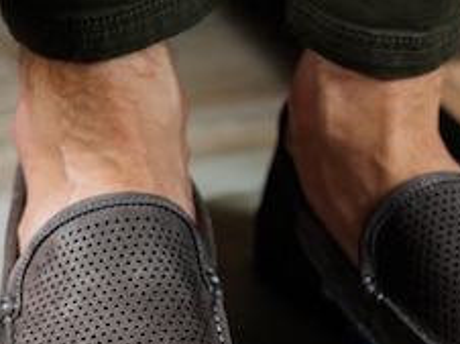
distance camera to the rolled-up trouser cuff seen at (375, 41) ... 81.8 cm
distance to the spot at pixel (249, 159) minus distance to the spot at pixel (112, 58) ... 27.4 cm
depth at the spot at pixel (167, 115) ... 83.4 cm
